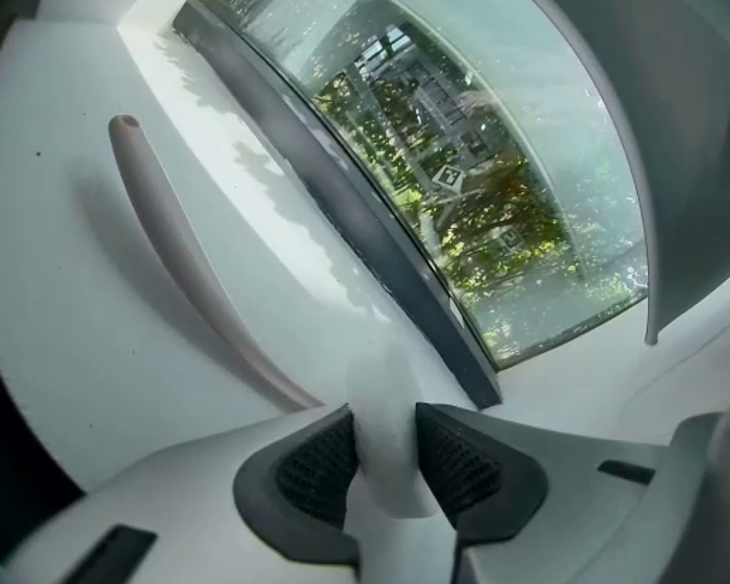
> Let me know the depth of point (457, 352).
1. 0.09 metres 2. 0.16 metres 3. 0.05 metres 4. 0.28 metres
4.
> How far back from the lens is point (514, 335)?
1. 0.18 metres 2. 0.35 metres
2.
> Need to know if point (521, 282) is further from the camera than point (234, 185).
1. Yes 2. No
1.
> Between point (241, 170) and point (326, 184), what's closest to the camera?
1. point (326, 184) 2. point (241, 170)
2.
